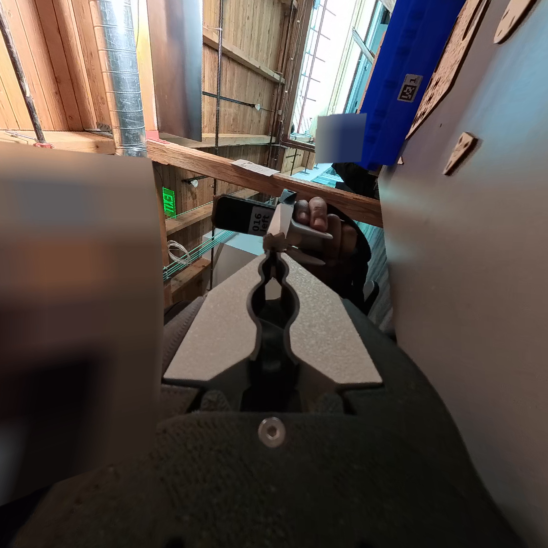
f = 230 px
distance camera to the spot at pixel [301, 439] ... 4.9 cm
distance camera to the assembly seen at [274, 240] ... 17.6 cm
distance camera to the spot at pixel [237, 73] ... 416.9 cm
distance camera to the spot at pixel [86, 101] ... 214.8 cm
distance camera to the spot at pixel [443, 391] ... 9.4 cm
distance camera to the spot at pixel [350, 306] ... 9.1 cm
